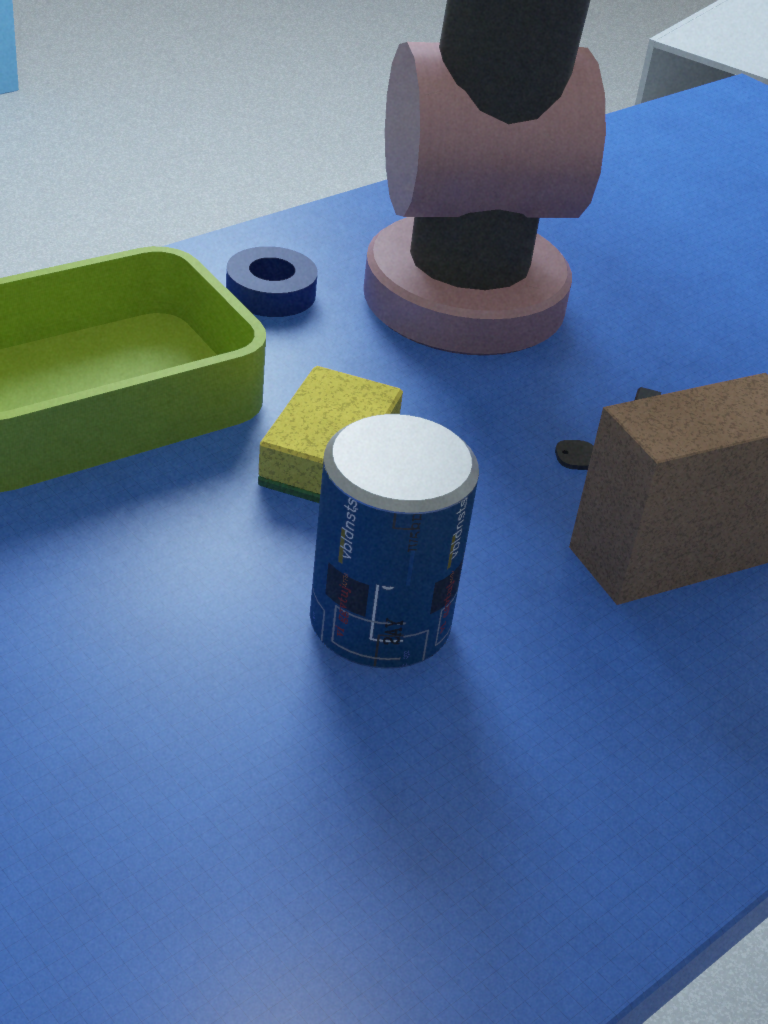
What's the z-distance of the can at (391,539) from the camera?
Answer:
64.3 centimeters
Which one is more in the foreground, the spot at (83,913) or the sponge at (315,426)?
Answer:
the spot at (83,913)
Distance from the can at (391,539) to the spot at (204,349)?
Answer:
30.8 centimeters
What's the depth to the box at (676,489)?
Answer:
71.4 centimeters
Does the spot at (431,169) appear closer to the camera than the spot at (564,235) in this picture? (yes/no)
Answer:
yes
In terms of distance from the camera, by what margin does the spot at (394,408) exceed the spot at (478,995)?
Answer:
26.2 centimeters
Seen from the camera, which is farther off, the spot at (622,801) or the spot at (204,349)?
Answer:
the spot at (204,349)
